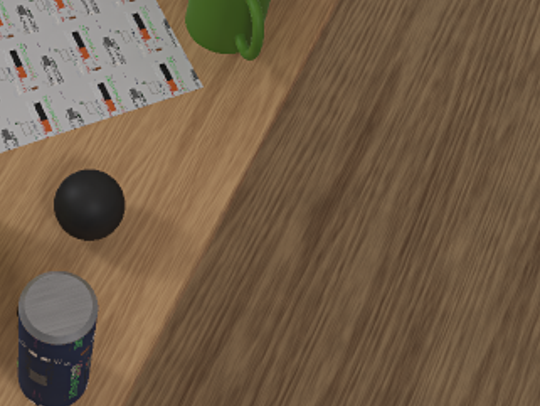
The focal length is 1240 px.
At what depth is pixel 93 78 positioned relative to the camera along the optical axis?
1.063 m

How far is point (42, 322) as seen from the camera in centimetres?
80.4

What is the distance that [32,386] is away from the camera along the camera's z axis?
881 mm

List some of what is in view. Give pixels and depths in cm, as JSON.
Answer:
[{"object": "mug", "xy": [231, 0], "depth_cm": 103.5}]

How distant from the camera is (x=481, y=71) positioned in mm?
2266

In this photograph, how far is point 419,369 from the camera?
1959mm

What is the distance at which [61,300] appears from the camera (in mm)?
814

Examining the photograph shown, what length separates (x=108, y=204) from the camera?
0.949 meters

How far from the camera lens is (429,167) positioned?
7.038 ft
